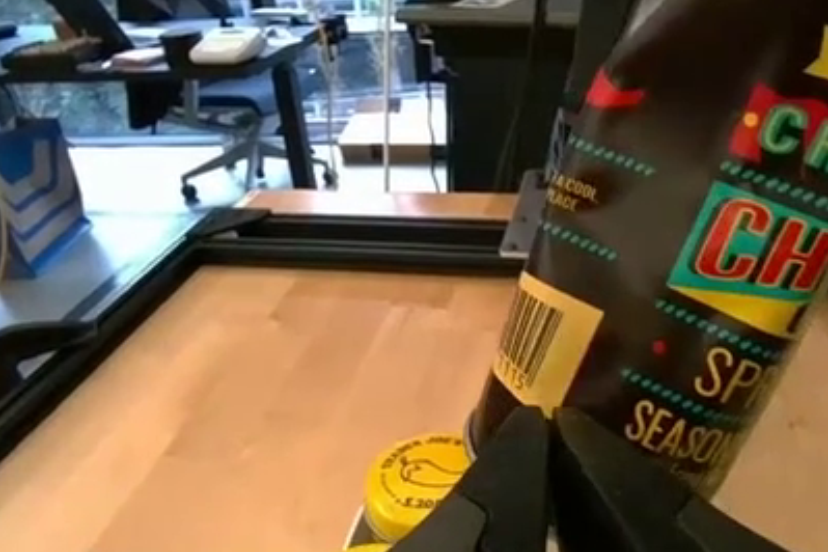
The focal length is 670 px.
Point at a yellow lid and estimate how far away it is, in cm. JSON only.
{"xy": [418, 470], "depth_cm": 23.3}
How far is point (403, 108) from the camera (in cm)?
335.9
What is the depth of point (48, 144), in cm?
259.1
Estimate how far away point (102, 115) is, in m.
3.196
